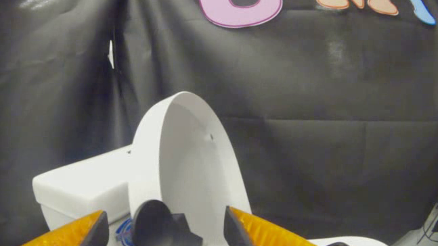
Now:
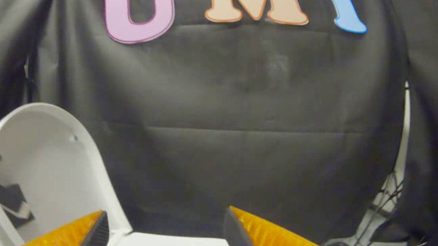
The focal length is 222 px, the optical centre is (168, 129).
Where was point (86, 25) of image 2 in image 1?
[175, 9]
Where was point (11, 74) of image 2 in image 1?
[99, 62]
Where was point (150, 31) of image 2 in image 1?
[259, 15]
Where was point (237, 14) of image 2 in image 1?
[344, 1]
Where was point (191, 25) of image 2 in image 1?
[300, 10]
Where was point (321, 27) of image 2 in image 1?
[408, 18]
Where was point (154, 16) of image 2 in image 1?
out of view
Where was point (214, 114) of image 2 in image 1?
[338, 104]
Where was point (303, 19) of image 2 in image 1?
[395, 10]
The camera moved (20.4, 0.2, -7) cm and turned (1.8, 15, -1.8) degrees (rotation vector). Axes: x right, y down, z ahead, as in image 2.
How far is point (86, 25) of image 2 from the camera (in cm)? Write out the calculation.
Same point in image 1: (175, 9)
Lens distortion: too large to triangulate
Depth ≈ 79.2 cm
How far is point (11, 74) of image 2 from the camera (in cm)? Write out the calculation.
Same point in image 1: (99, 62)
Lens distortion: too large to triangulate
Depth ≈ 64.0 cm
